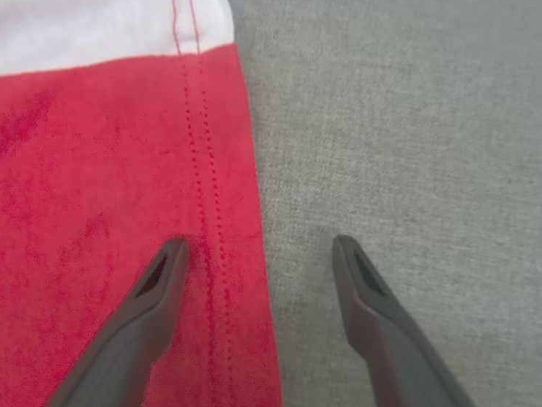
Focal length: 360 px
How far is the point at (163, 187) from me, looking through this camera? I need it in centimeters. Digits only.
10.8
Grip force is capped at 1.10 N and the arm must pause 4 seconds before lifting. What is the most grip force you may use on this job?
1.10 N
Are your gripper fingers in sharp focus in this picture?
No, the gripper fingers look soft and blurry.
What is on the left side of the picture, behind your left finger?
It is a piece of red and white fabric with stitching along its edge.
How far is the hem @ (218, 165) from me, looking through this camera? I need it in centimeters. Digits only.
10.7
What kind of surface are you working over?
A grey woven fabric surface
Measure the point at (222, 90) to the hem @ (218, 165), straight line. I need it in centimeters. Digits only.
2.4
